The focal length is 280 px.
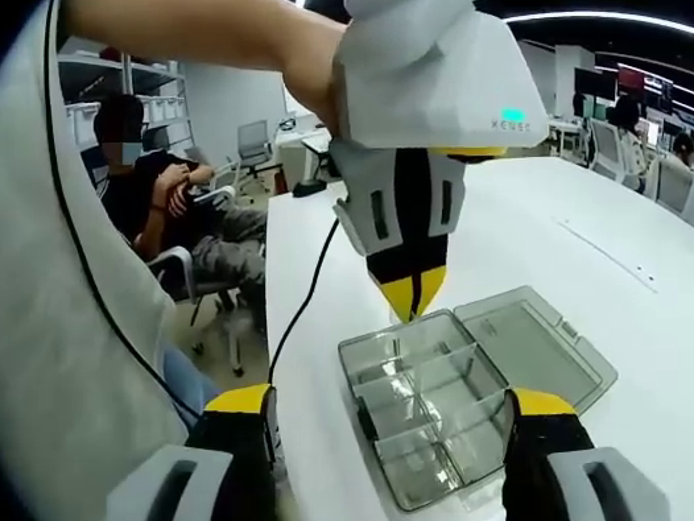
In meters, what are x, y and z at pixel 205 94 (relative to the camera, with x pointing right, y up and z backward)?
(-2.075, 2.320, -3.043)

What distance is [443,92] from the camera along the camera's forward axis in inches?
2.54

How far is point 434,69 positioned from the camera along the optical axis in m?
0.063

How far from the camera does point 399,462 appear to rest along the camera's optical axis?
0.183m

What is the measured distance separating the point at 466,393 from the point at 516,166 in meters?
0.877

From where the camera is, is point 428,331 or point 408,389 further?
point 428,331

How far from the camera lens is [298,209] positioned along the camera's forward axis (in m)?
0.673

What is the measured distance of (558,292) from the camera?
0.998 feet

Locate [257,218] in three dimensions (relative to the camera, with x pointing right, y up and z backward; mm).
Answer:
(-380, 179, -1133)

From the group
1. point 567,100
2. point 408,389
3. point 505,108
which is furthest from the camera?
point 567,100

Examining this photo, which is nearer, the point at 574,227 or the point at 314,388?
the point at 314,388

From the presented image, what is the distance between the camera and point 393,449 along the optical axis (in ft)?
0.573

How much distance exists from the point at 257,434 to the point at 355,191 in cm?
11.4

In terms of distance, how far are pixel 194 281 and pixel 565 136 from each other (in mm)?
4813

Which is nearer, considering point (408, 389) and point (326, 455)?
point (326, 455)

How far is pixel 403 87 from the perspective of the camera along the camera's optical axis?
0.070 m

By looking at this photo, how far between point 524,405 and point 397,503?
15.6 centimetres

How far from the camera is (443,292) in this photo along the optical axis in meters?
0.351

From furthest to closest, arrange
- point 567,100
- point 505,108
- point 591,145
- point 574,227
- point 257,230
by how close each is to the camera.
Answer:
point 567,100, point 591,145, point 257,230, point 574,227, point 505,108

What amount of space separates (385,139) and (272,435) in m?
0.114

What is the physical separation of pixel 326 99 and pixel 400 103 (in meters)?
0.057

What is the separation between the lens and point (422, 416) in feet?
0.711

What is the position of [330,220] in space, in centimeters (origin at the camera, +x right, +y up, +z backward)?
(-3.6, 8.4, -58.9)
